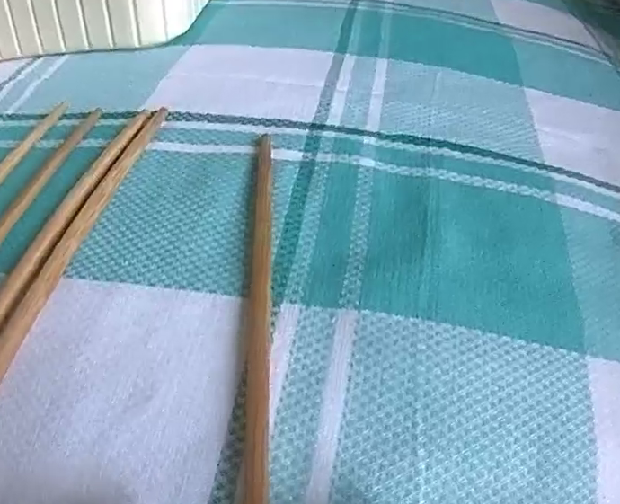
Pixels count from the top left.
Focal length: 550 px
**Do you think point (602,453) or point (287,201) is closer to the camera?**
Point (602,453)

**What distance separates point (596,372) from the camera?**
0.151 meters

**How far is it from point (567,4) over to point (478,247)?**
0.366 meters

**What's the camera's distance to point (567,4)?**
0.417 meters

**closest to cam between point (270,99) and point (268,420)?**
Point (268,420)

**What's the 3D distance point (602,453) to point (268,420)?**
0.095 meters

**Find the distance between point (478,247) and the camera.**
0.183 meters

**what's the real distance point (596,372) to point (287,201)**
0.116 meters

